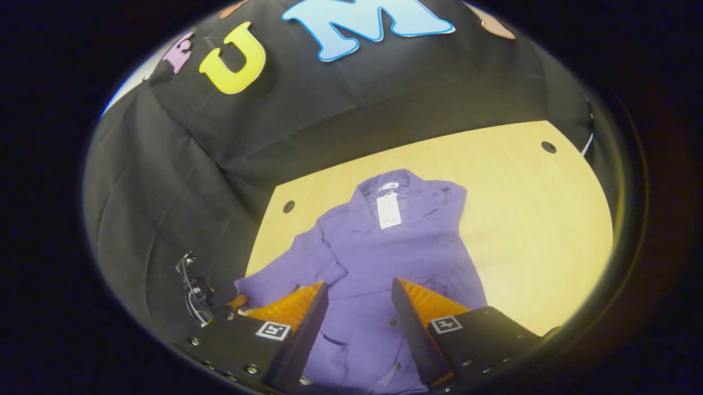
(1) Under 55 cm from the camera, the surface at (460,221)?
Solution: Yes
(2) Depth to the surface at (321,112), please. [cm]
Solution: 48.3 cm
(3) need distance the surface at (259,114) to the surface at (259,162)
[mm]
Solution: 267 mm
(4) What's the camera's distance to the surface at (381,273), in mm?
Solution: 308 mm
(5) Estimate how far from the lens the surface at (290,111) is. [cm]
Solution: 48.6 cm
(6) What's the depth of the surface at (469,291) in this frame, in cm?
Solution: 20.2 cm
